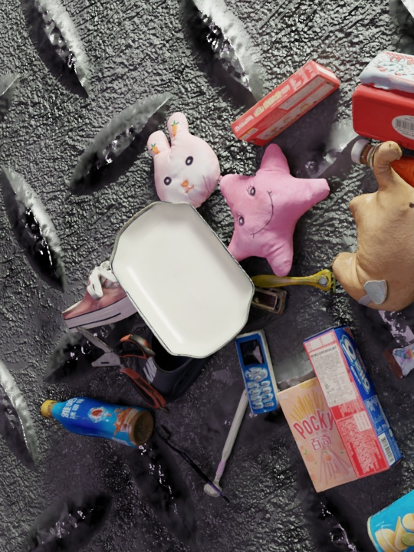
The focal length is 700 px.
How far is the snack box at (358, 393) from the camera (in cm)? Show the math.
Edges: (324, 330), (381, 471)
True span across the view ≈ 21.4 cm
Span in pixels = √((381 - 324)² + (471 - 330)²) = 152 px
Distance from the camera = focal length · true span / span in pixels = 700 · 21.4 / 152 = 98.6 cm
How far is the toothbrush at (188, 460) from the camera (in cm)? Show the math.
Edges: (158, 428), (227, 502)
True span across the view ≈ 16.2 cm
Span in pixels = √((227 - 158)² + (502 - 428)²) = 101 px
Distance from the camera = focal length · true span / span in pixels = 700 · 16.2 / 101 = 112.3 cm
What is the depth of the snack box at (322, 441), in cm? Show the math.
Edges: (295, 385), (337, 486)
True span across the view ≈ 16.1 cm
Span in pixels = √((337 - 295)² + (486 - 385)²) = 109 px
Distance from the camera = focal length · true span / span in pixels = 700 · 16.1 / 109 = 103.4 cm
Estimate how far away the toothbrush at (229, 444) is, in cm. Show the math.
Edges: (243, 390), (213, 497)
True span across the view ≈ 17.5 cm
Span in pixels = √((243 - 213)² + (497 - 390)²) = 111 px
Distance from the camera = focal length · true span / span in pixels = 700 · 17.5 / 111 = 110.4 cm
